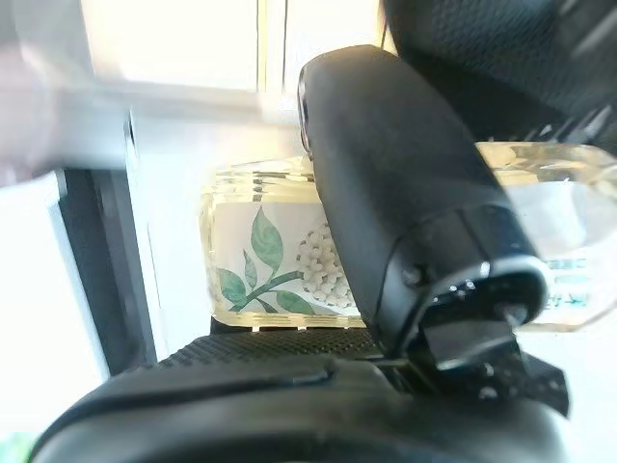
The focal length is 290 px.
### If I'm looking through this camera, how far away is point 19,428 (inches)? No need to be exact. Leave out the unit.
15

